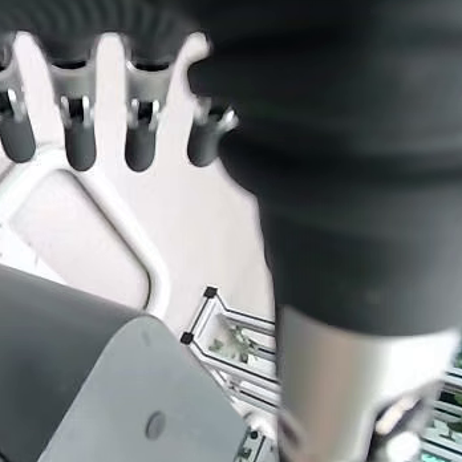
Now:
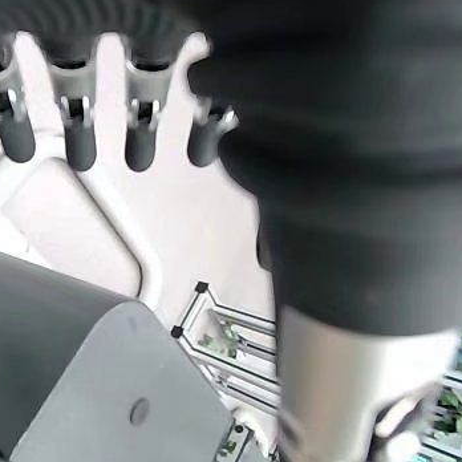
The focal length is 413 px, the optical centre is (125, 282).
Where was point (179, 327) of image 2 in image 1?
[189, 333]
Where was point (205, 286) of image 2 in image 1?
[213, 291]
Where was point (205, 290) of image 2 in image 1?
[214, 295]
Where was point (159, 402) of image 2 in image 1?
[175, 416]
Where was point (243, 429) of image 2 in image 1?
[258, 435]
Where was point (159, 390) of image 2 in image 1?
[174, 403]
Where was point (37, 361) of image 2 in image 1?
[53, 379]
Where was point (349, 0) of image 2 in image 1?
on the gripper
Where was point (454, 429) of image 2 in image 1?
out of view
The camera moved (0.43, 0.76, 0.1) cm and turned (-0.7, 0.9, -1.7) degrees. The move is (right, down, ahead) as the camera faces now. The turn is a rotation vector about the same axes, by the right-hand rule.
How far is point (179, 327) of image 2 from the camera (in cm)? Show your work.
Same point in image 1: (189, 333)
Lens distortion: small
Without the rotation = (189, 333) rotated by (0.7, -0.9, 1.7) degrees = (181, 330)
Disparity in y = 330 − 327 = 3 px, too small to triangulate
Estimated depth ≈ 130.1 cm
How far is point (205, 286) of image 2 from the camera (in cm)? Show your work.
Same point in image 1: (213, 291)
Lens distortion: small
Without the rotation = (213, 291) rotated by (0.7, -0.9, 1.7) degrees = (206, 288)
Disparity in y = 288 − 286 = 2 px, too small to triangulate
Estimated depth ≈ 134.7 cm
